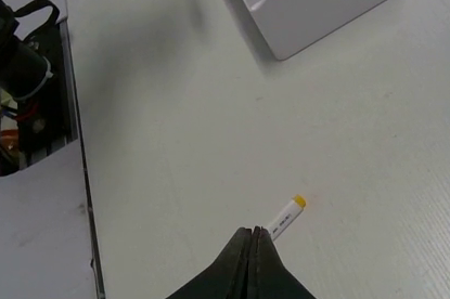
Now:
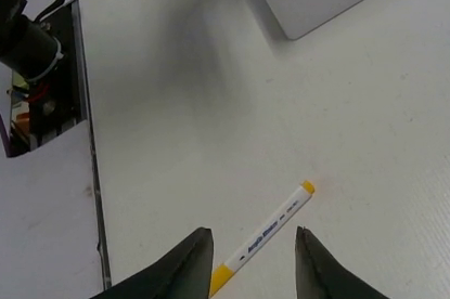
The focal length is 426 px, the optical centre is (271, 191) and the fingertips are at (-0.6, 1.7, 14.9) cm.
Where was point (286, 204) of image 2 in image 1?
[279, 217]
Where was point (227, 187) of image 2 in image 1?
[220, 202]
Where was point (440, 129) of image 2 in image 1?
[423, 145]
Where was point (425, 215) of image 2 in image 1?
[412, 225]
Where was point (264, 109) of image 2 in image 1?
[254, 127]
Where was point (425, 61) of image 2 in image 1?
[407, 81]
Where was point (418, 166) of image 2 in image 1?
[403, 180]
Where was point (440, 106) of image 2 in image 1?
[423, 123]
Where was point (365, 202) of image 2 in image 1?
[355, 214]
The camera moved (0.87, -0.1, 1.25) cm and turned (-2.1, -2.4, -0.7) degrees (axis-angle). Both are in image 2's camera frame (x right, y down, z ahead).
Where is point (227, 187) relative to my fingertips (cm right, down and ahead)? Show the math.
In image 1: (220, 202)
Lens distortion: small
With the camera's turn undone = (220, 202) rotated by (2.1, 2.4, 0.7) degrees = (238, 186)
Shift in x = 238 - 227 = 11 px
Pixels from centre = 238 - 271 = -33 px
Depth = (focal length × move right - pixels from centre × move ahead) / shift = (426 × 0.87 - (-33) × 1.25) / 11 = (370.62 - (-41.25)) / 11 = 411.87 / 11 = 37.4 cm
Right of the camera = (x - centre x) × depth / focal length = (227 - 271) × 37.4 / 426 = -3.9 cm
Down from the camera = (y - centre y) × depth / focal length = (187 - 191) × 37.4 / 426 = -0.4 cm
Offset = (right, down, depth) - fingertips = (-3.9, -0.4, 37.4) - (-0.6, 1.7, 14.9) = (-3.3, -2.1, 22.5) cm
If I closed now, would that point be between the fingertips? no
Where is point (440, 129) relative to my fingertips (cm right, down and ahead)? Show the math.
In image 1: (423, 145)
Lens distortion: small
With the camera's turn undone = (423, 145) rotated by (2.1, 2.4, 0.7) degrees = (445, 130)
Shift in x = 445 - 440 = 5 px, too small to triangulate
Depth ≈ 31.5 cm
Right of the camera = (x - centre x) × depth / focal length = (440 - 271) × 31.5 / 426 = 12.5 cm
Down from the camera = (y - centre y) × depth / focal length = (129 - 191) × 31.5 / 426 = -4.6 cm
Offset = (right, down, depth) - fingertips = (12.5, -4.6, 31.5) - (-0.6, 1.7, 14.9) = (13.1, -6.3, 16.6) cm
If I closed now, would that point be between the fingertips? no
